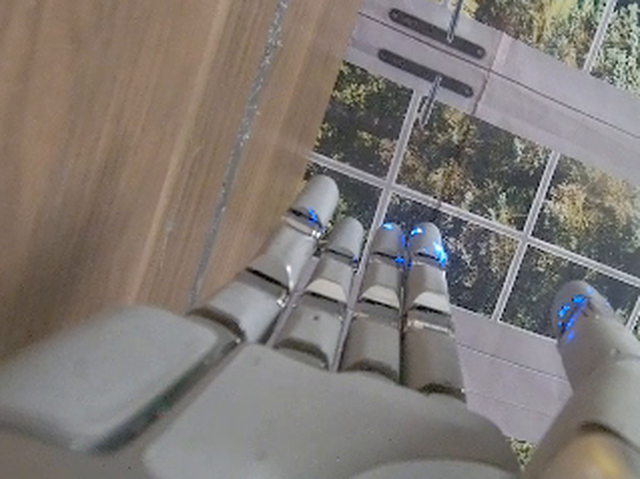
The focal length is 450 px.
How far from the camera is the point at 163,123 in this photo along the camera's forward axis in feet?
0.79

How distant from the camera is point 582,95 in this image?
51.7 centimetres

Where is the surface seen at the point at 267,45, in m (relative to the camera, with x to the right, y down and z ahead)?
(-0.030, -0.118, 0.325)

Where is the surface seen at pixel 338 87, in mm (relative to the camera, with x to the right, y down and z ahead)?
(27, -171, 572)

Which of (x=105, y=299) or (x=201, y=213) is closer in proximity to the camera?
(x=105, y=299)

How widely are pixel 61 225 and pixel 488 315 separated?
0.50m

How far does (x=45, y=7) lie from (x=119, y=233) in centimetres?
10.1

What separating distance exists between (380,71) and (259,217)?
0.771 ft

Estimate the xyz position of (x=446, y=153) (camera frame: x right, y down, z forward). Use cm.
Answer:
(16.1, -10.2, 55.8)

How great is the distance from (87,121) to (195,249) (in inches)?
5.91

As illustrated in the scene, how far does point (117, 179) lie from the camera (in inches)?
8.77

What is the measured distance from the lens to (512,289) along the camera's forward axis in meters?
0.57

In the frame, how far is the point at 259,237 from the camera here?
1.611 feet

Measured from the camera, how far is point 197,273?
356 mm

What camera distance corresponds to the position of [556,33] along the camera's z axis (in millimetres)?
515

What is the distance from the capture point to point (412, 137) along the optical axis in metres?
0.56

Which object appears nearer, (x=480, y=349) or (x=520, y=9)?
(x=520, y=9)

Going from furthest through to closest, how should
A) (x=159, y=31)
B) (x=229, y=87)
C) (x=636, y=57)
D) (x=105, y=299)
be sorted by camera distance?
(x=636, y=57) > (x=229, y=87) > (x=105, y=299) > (x=159, y=31)

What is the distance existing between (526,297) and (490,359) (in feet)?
0.32

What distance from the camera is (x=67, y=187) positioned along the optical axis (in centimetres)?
19.6

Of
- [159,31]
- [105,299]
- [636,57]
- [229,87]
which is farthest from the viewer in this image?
[636,57]

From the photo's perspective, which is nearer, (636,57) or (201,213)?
(201,213)

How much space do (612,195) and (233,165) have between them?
477mm
